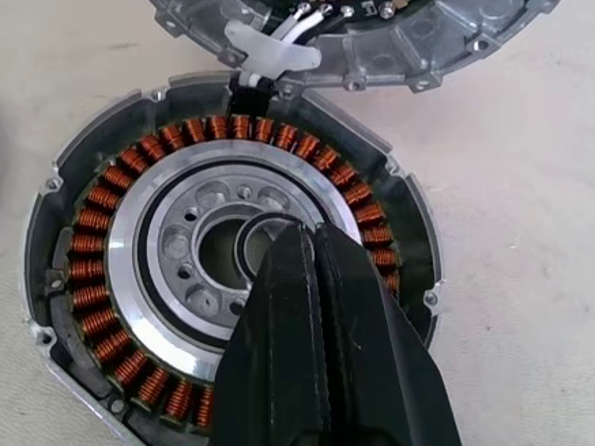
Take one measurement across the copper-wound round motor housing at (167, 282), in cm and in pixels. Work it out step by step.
Real span ≈ 8.9 cm
Edges: (42, 354), (389, 155)
Span in the image = sqrt((389 - 42)^2 + (354 - 155)^2) = 400 px
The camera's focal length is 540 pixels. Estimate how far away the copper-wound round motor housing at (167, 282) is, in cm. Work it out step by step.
Depth = focal length * real span / span in the image = 540 * 8.9 / 400 = 12.0 cm
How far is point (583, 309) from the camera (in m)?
0.15
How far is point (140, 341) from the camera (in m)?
0.11
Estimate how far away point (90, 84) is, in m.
0.17
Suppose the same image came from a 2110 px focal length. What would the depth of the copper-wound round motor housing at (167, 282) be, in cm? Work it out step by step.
Depth = focal length * real span / span in the image = 2110 * 8.9 / 400 = 46.9 cm
